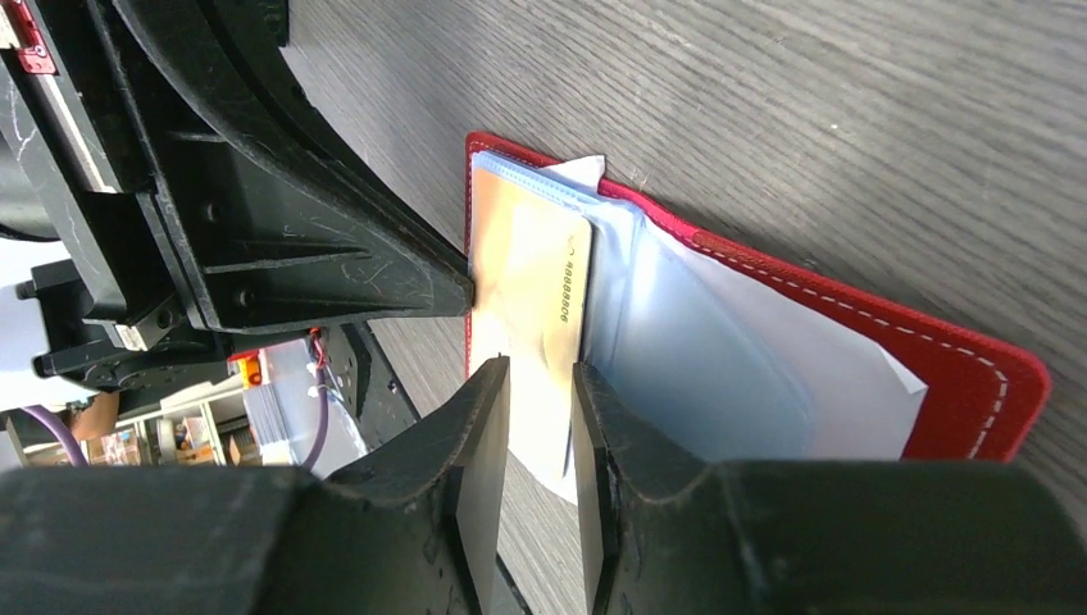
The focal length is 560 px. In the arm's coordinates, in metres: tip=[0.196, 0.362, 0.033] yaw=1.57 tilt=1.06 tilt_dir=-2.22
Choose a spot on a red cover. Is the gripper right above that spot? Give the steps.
Red cover: pixel (986, 378)
Going straight down, the gripper lands at: (569, 362)
Offset right in the image ≈ 0.091 m
Offset up in the image ≈ 0.029 m, after correcting for the viewing angle (in raw pixels, the point is below the landing spot)
Image right, in the arm's axes = (cos(yaw), sin(yaw)) = (cos(1.57), sin(1.57)) = (0.001, 1.000)
Image up, in the arm's axes = (-sin(yaw), cos(yaw)) = (-1.000, 0.001)
Move = offset right × image right + offset up × image up = 0.091 × (0.001, 1.000) + 0.029 × (-1.000, 0.001) = (-0.029, 0.091) m
New position = tip + move = (0.196, 0.362) + (-0.029, 0.091) = (0.167, 0.453) m
Length of the move = √((-0.029)² + 0.091²) = 0.096 m
Lined up (within 0.02 m)? 0.096 ≥ 0.02, so no
